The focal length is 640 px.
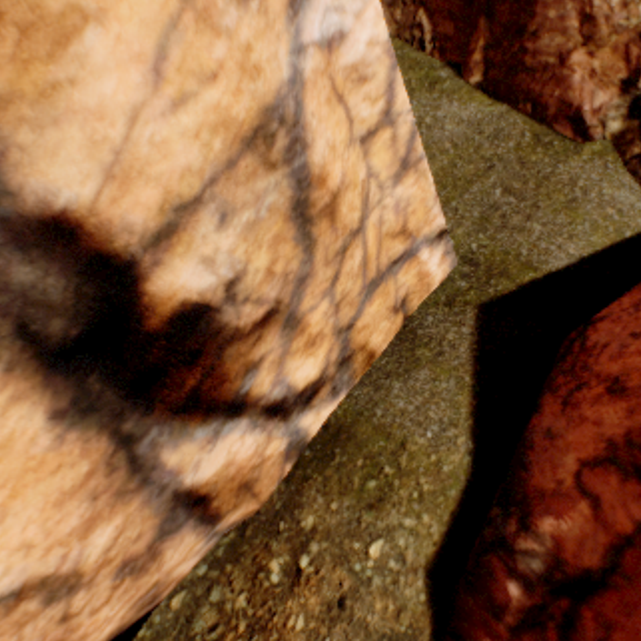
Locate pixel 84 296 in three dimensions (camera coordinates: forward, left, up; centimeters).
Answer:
(438, 148, 16)

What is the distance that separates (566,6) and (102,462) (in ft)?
31.4

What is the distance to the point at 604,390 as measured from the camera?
6.57 metres

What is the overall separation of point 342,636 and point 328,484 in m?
1.69

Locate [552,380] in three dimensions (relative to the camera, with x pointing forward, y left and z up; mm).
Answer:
(7343, -2797, -710)

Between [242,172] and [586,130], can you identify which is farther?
[586,130]

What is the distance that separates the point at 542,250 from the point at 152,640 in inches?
271

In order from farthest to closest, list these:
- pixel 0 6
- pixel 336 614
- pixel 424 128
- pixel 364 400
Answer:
pixel 424 128 → pixel 364 400 → pixel 336 614 → pixel 0 6

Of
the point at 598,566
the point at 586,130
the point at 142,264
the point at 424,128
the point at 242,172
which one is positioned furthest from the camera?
the point at 424,128

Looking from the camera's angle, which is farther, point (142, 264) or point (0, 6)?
point (142, 264)

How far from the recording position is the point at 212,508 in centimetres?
701

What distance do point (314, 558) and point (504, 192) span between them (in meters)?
6.07

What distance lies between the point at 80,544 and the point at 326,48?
181 inches

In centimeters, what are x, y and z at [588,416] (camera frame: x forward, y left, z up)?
(648, -286, -101)

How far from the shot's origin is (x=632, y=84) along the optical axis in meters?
9.44

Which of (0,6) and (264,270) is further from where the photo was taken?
(264,270)

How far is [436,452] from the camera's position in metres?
7.42

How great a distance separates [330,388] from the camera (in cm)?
805

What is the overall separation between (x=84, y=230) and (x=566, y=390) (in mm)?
5311

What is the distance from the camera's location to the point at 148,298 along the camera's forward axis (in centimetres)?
486

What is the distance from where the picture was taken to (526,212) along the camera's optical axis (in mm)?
9380

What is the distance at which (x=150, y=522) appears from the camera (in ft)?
20.2

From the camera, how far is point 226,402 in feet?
20.7
